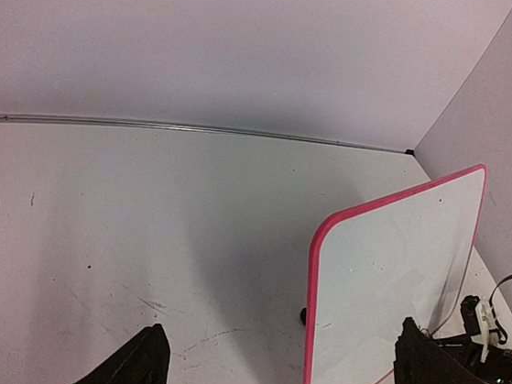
After going 7 cm forward, am I still short of the glossy whiteboard @ (389, 256)? Return a boolean.
=> True
Give me the side offset to the glossy whiteboard @ (389, 256), measured from the fingertips. (Unit: centimetres)
=> 9.9 cm right, approximately.
